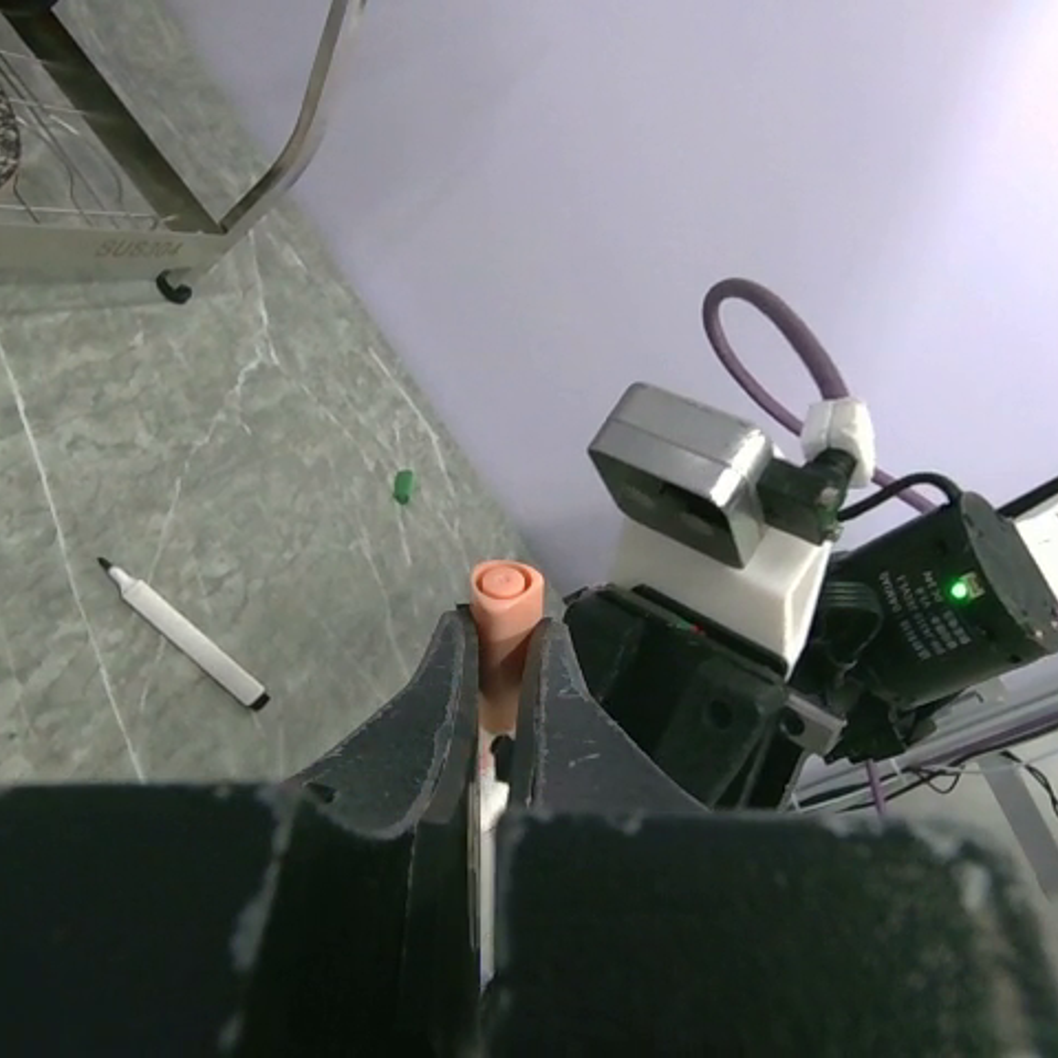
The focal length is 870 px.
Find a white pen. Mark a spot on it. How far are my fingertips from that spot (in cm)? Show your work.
Where the fingertips would meet: pixel (515, 637), depth ~ 14.9 cm
White pen: pixel (139, 596), depth ~ 43.3 cm
Ahead = object depth - fingertip depth = 43.3 - 14.9 = 28.4 cm
Right of the fingertips ~ -20.1 cm
Down from the fingertips ~ 1.3 cm
Straight-line distance = sqrt(ahead**2 + right**2 + down**2) = sqrt(28.4**2 + (-20.1)**2 + 1.3**2) = 34.8 cm
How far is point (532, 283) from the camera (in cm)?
80.2
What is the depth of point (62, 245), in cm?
43.2
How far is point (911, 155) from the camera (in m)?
0.696
